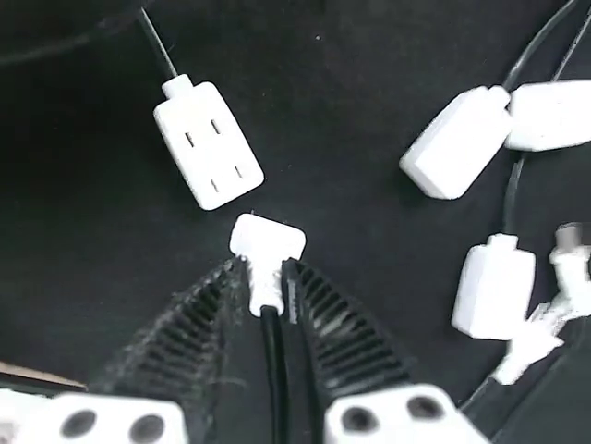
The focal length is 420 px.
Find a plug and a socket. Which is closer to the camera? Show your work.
Plug: at (266, 245), depth ≈ 14.0 cm
Socket: at (208, 146), depth ≈ 17.2 cm
Depths: 14.0 < 17.2
Closer: plug
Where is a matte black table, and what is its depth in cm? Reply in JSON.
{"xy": [368, 55], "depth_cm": 20.0}
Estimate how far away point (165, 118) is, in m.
0.166
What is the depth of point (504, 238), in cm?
22.9
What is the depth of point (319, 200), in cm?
20.8
